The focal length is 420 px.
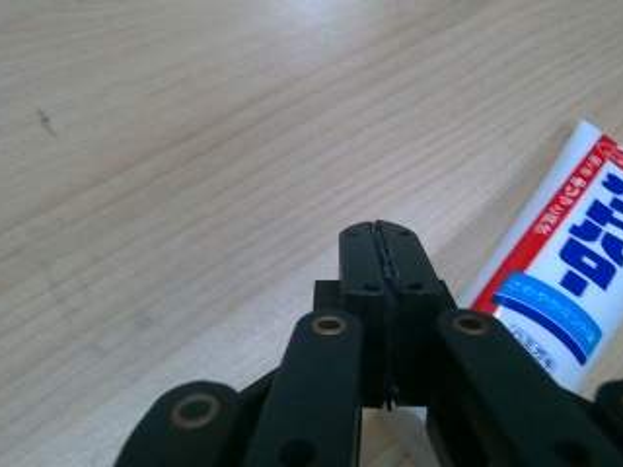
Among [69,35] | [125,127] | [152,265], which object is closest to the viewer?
[152,265]

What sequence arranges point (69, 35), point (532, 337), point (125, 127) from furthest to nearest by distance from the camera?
1. point (69, 35)
2. point (125, 127)
3. point (532, 337)

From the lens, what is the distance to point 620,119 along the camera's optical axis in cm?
19.0

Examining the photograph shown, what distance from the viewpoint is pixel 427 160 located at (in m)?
0.178

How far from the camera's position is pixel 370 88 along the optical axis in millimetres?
195

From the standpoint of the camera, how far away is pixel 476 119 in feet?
0.619

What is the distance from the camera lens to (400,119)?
0.616 feet

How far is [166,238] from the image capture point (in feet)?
0.530

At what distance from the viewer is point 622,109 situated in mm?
193

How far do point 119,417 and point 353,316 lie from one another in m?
0.101

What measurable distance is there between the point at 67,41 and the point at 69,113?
0.044 m

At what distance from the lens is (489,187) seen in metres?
0.173

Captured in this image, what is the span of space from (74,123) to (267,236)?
0.327 ft

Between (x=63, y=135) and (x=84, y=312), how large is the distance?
80mm

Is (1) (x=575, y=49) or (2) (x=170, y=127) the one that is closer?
(2) (x=170, y=127)

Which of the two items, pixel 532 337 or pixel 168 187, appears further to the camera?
pixel 168 187

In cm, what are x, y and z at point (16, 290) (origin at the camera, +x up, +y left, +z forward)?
(-2.0, 10.4, 15.3)

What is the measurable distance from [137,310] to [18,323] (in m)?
0.040

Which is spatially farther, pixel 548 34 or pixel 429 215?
pixel 548 34

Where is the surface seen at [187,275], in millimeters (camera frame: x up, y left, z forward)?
(-15, 45, 155)

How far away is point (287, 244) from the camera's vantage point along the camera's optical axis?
16.1 centimetres

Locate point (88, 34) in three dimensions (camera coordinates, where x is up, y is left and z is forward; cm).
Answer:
(9.6, 10.7, 20.7)

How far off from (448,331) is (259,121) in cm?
14.1
